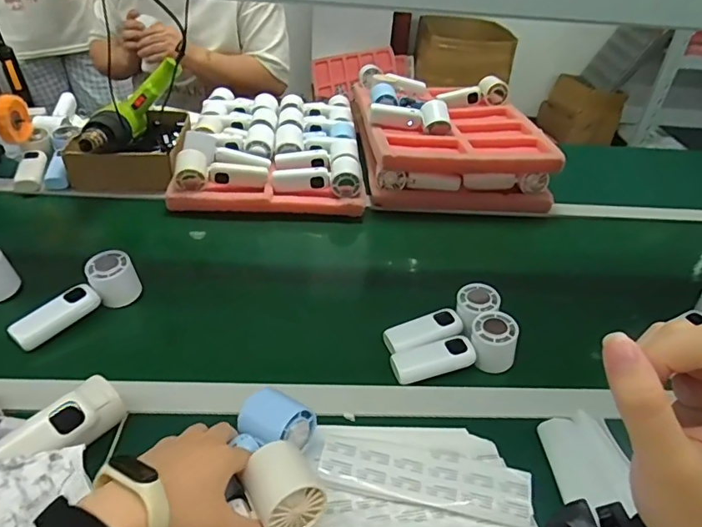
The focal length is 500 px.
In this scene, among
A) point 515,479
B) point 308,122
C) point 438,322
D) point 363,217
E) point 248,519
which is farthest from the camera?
point 308,122

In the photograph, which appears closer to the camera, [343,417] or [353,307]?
[343,417]

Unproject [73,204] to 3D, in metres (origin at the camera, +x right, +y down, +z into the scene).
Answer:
(-0.478, -0.101, 0.870)

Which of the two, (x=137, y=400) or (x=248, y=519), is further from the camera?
(x=137, y=400)

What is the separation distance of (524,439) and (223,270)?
426mm

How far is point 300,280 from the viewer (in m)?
0.673

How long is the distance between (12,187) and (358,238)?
586 mm

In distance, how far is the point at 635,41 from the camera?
7.472 ft

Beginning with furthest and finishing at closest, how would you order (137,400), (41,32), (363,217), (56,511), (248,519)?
(41,32)
(363,217)
(137,400)
(248,519)
(56,511)

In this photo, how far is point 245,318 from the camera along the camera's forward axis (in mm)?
676

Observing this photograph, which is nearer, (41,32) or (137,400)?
(137,400)

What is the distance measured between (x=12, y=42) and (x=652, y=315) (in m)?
1.597

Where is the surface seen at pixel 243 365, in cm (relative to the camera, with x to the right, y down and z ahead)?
(-14.1, 13.4, 66.4)

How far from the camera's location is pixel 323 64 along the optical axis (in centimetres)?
233.3

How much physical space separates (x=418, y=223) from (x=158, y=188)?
45.8 cm

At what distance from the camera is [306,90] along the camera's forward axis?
100.73 inches

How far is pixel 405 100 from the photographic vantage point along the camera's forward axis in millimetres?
994

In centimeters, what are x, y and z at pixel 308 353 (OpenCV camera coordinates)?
(-5.6, 11.8, 65.7)

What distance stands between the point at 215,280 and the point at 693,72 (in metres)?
2.484

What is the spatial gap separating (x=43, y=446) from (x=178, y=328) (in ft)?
0.838

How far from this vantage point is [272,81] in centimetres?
120.4

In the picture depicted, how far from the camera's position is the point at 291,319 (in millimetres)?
668

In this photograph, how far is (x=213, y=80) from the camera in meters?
1.200
